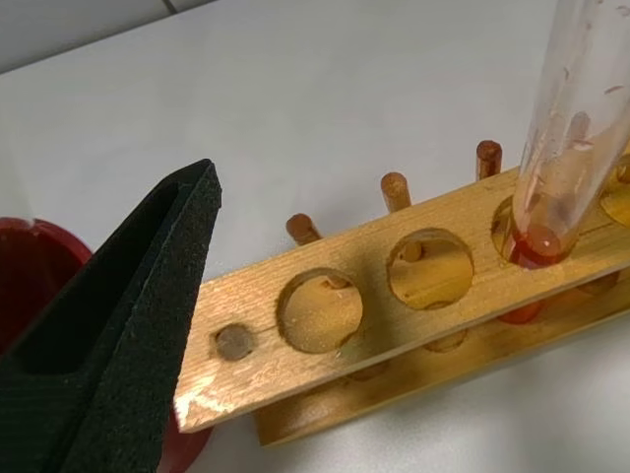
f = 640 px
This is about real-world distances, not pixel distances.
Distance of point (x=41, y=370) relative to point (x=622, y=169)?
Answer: About 0.149 meters.
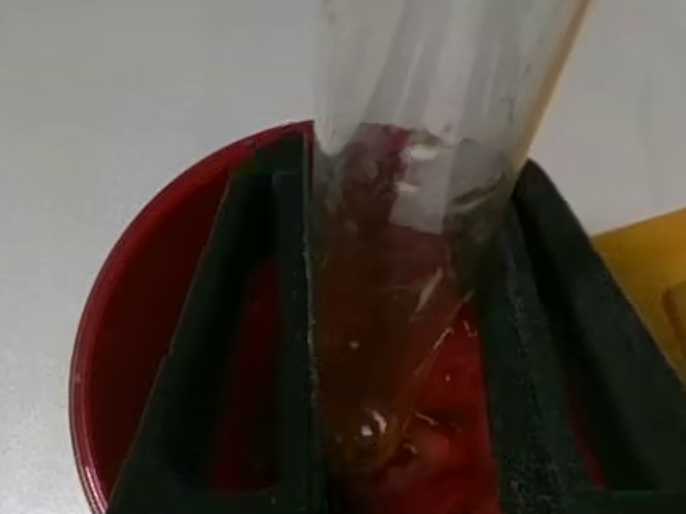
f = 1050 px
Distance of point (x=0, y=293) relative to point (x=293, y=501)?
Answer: About 0.208 meters.
